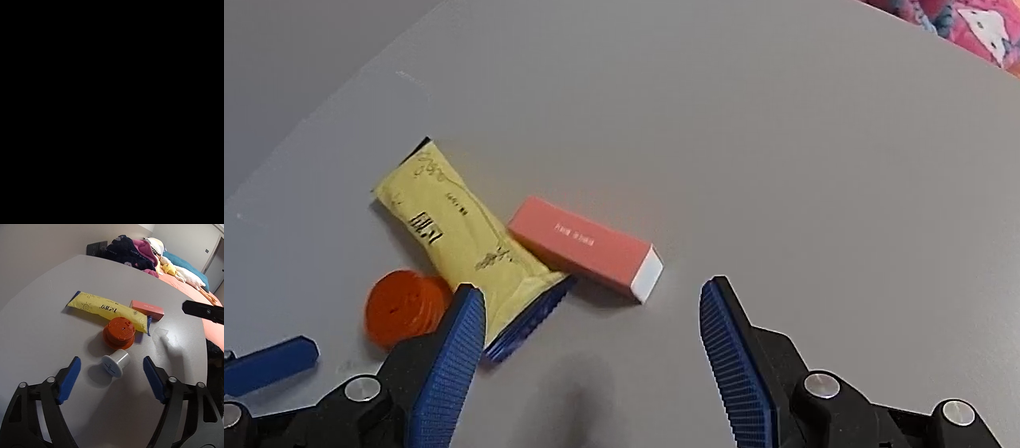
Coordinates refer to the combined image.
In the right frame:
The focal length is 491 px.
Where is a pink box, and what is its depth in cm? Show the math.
Position in the image: (586, 246)
Opposite edges: (573, 274), (595, 222)
Size in the image = √((595 - 573)² + (274 - 222)²) = 56 px
Physical size ≈ 2.2 cm
Depth = focal length · physical size / size in the image = 491 · 2.2 / 56 = 19.3 cm
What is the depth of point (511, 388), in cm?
18.6
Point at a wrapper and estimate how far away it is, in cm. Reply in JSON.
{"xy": [462, 227], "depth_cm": 21.8}
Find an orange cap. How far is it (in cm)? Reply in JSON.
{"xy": [407, 306], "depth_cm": 18.8}
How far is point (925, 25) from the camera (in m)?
0.278
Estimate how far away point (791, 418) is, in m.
0.069
